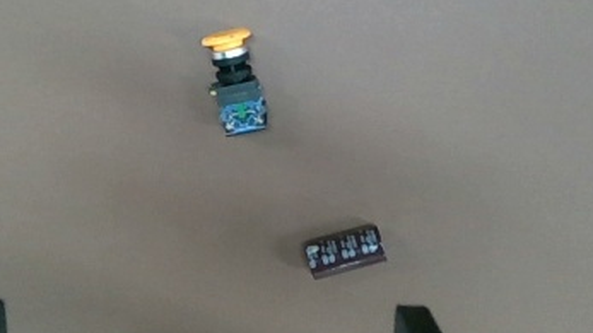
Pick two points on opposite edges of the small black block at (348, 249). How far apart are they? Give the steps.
Physical size ≈ 6.2 cm
Opposite edges: (307, 260), (381, 241)
Size in pixels = √((381 − 307)² + (260 − 241)²) = 76 px
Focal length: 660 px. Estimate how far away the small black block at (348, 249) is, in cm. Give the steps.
Depth = focal length × physical size ÷ size in pixels = 660 × 6.2 ÷ 76 = 53.8 cm
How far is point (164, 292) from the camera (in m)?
0.574
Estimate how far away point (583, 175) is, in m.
0.540
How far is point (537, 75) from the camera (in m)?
0.531
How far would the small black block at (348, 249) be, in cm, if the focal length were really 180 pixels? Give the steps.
Depth = focal length × physical size ÷ size in pixels = 180 × 6.2 ÷ 76 = 14.7 cm
